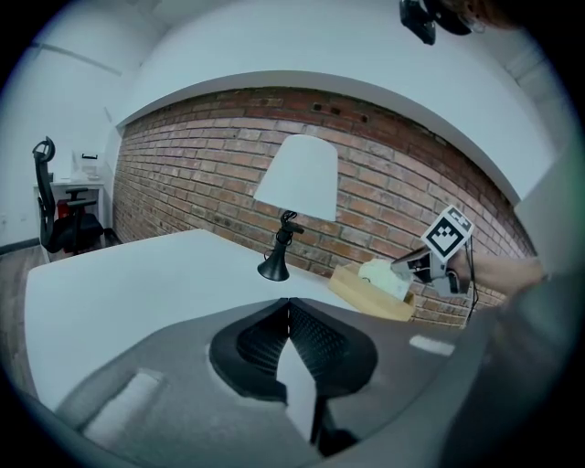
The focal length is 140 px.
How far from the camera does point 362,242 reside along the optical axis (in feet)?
1.626

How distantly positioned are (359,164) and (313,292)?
47.1cm

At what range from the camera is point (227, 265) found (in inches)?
14.14

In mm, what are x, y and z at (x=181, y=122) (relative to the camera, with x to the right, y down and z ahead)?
(-687, -688, 591)

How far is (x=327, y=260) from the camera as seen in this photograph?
0.534m

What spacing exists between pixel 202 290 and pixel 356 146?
0.650 meters

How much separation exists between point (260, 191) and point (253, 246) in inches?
13.96

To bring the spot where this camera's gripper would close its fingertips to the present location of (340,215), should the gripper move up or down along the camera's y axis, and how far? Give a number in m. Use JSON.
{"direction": "up", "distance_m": 0.117}

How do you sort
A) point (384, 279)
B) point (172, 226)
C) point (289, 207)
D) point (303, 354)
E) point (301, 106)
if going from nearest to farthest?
point (303, 354) → point (289, 207) → point (384, 279) → point (301, 106) → point (172, 226)

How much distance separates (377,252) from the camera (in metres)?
0.487

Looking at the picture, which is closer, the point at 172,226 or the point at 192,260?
the point at 192,260

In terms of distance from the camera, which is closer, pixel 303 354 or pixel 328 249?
pixel 303 354

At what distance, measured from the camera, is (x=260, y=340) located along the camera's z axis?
7.1 cm

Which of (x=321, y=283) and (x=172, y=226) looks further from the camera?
(x=172, y=226)

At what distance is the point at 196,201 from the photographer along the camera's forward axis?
631 millimetres

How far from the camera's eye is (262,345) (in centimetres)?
7.2

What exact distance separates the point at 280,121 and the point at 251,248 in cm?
56.4

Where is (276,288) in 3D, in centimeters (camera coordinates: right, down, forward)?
(-3.6, 14.3, 33.3)

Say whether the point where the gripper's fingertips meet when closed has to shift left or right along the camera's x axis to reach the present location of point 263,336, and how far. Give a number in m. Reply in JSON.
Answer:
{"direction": "left", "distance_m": 0.025}

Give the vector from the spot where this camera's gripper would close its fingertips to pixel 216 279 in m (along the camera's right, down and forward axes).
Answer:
(-0.182, 0.057, 0.181)

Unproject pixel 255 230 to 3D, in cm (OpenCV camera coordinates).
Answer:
(-15.1, -0.5, 58.0)

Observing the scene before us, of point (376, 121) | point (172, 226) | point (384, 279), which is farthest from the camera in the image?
point (172, 226)

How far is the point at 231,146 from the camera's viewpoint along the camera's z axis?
548mm

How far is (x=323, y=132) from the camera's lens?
462 mm

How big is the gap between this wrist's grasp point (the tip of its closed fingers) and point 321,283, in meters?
0.334

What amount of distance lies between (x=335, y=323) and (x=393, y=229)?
0.544m

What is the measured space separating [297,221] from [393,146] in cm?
49.0
